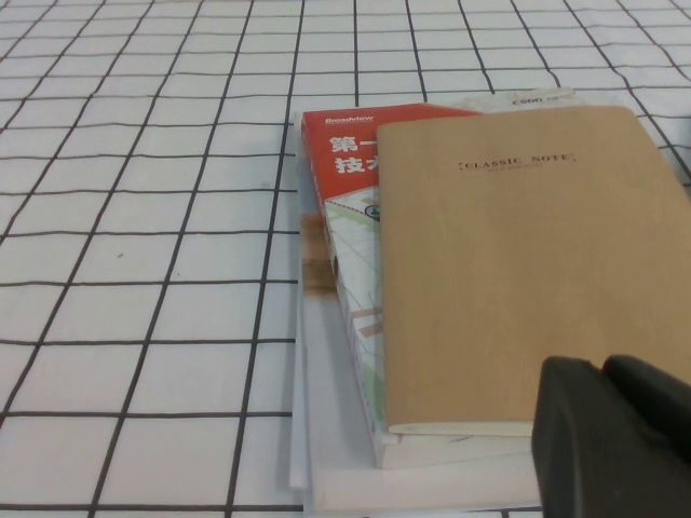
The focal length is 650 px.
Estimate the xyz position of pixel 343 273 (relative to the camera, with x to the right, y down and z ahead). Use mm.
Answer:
(2, 3, 292)

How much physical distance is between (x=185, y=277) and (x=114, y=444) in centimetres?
9.6

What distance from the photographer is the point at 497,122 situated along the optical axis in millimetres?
365

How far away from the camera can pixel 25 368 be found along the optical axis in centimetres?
28.9

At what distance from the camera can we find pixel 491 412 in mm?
220

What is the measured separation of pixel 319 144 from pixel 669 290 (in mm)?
199

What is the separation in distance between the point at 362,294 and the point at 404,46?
1.039ft

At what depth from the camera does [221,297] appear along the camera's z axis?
1.042 ft

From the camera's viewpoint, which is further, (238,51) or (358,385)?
(238,51)

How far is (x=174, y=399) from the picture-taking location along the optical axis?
0.27m

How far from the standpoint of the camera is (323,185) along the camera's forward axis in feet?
1.13

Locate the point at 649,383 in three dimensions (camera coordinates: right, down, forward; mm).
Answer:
(47, 17, 99)

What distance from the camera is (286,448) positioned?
253mm

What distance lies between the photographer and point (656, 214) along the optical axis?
0.970ft

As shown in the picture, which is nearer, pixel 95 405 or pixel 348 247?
pixel 95 405

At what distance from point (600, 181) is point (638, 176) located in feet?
0.06

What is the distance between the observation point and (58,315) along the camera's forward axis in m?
0.31

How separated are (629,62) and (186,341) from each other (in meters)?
0.40

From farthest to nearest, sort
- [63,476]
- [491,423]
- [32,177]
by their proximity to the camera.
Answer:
[32,177] → [63,476] → [491,423]

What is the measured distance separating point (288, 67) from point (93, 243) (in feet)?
0.75

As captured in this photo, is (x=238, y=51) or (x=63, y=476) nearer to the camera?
(x=63, y=476)

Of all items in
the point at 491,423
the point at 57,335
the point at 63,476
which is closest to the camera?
the point at 491,423

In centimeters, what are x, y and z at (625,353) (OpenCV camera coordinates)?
(10.3, 3.1, 23.8)
